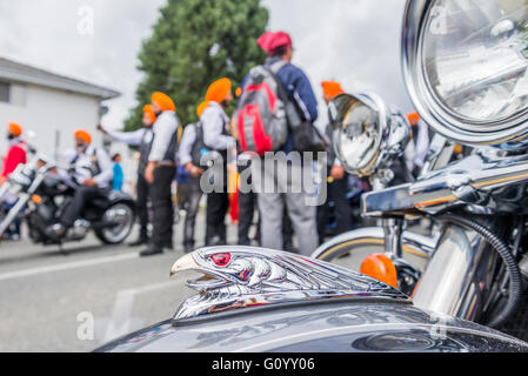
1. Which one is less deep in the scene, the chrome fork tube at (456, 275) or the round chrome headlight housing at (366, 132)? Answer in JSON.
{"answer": "chrome fork tube"}
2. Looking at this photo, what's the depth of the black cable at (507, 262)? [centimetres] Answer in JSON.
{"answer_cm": 79}
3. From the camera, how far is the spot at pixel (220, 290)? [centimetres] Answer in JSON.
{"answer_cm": 68}
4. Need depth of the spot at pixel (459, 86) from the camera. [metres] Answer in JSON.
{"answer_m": 0.84}
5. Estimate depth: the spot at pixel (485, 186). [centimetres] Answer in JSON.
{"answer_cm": 80}
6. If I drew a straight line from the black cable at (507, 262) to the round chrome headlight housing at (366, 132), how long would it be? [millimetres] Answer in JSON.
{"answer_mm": 273}
